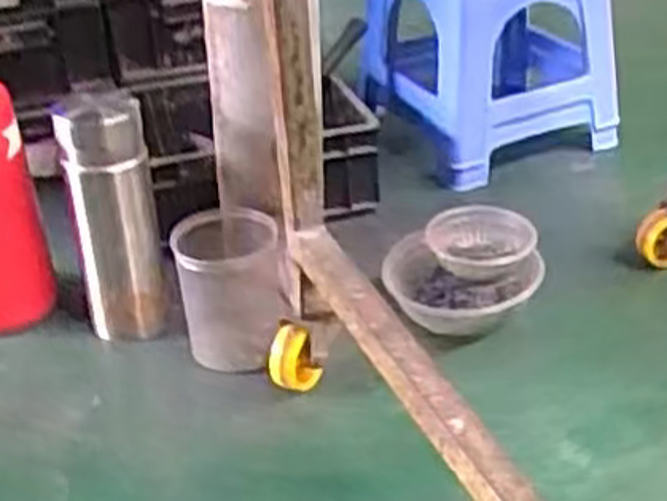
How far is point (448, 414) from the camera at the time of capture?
81.2 centimetres

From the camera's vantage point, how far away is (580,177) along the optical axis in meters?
1.49

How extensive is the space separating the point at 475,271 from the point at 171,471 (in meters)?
0.38

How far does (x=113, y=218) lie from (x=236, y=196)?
16.5 cm

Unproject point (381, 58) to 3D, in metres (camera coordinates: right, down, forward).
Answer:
(0.067, -0.262, 1.569)

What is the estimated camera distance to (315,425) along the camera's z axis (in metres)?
1.05

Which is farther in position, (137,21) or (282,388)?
(137,21)

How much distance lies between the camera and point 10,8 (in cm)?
138.8

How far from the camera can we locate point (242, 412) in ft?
3.57

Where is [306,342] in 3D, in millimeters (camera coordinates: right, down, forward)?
(-26, 89, 1089)

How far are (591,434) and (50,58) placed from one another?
81.6 centimetres

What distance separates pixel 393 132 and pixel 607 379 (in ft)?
1.87

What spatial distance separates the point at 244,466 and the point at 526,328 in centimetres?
35.3

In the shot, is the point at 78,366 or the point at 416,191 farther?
the point at 416,191

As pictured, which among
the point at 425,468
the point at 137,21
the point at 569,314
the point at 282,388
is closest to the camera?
the point at 425,468

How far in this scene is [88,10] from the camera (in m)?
1.51

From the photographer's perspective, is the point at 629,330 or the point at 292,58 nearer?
the point at 292,58

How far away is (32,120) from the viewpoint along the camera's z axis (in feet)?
4.26

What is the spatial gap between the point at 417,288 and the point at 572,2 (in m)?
0.49

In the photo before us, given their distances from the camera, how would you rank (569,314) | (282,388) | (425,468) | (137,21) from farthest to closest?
(137,21), (569,314), (282,388), (425,468)

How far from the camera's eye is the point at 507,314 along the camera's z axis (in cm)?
118.5

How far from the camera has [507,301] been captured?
1.14 metres

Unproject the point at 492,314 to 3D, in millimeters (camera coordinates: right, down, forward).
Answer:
(163, 65, 1141)
